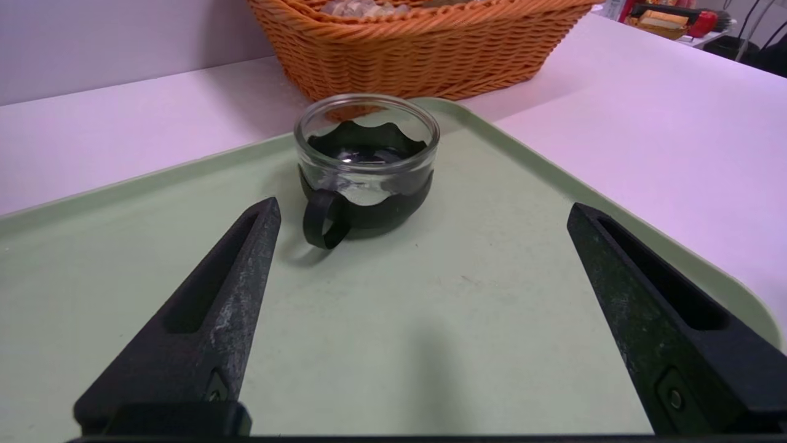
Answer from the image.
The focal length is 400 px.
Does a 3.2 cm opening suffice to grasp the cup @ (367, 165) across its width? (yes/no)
No
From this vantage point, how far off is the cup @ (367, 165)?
Roughly 7.4 in.
